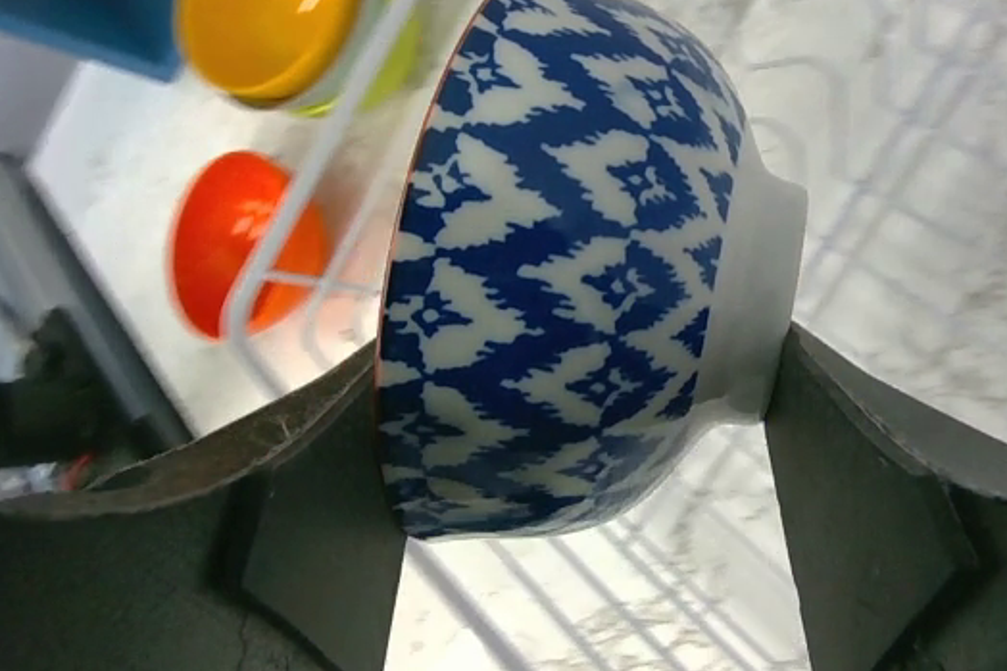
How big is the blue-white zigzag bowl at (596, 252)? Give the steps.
Physical size ≈ 9.1 cm
Opposite edges: (543, 533), (644, 6)
Size in pixels = √((644 − 543)² + (533 − 6)²) = 537 px
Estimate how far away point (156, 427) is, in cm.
51.6
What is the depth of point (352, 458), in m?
0.099
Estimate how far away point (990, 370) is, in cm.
29.6
